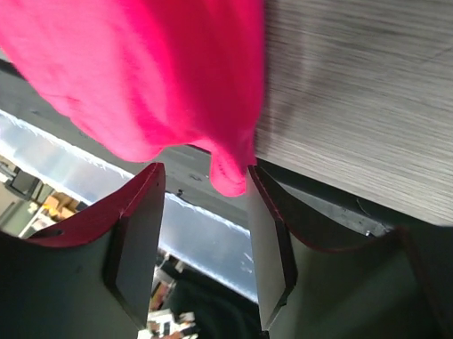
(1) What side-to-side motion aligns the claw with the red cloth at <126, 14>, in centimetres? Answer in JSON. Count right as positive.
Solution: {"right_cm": -2.3}
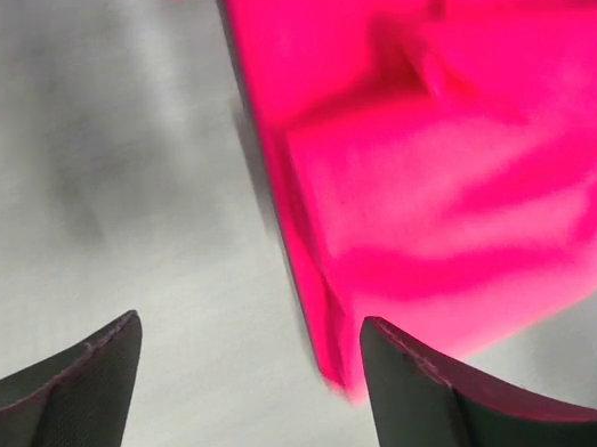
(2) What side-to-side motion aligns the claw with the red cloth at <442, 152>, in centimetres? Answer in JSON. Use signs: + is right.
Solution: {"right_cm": 7.9}
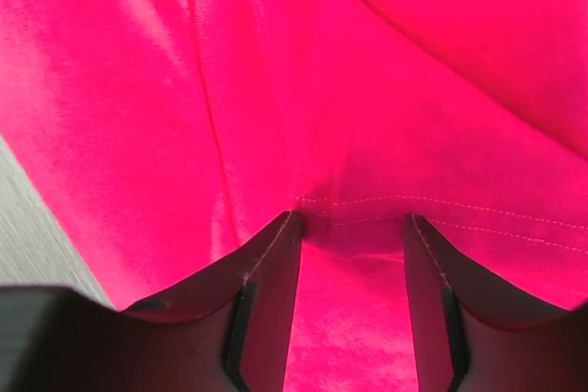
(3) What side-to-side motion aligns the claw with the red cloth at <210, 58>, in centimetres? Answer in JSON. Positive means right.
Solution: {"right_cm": -4.1}
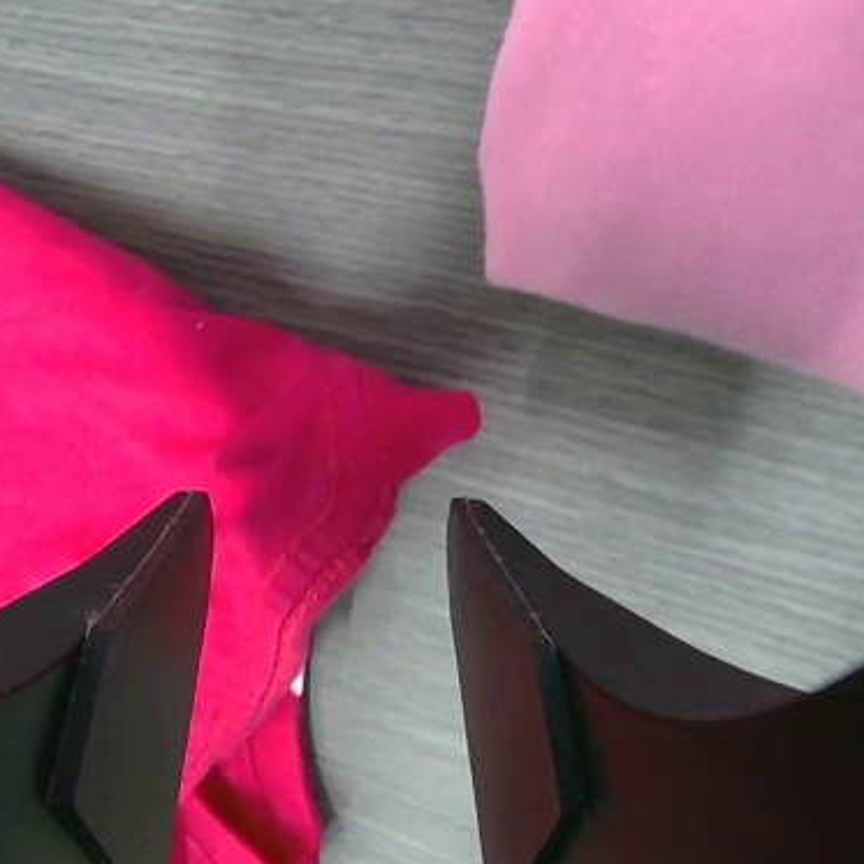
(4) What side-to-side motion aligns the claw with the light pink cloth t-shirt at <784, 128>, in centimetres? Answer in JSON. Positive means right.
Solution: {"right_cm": 5.8}
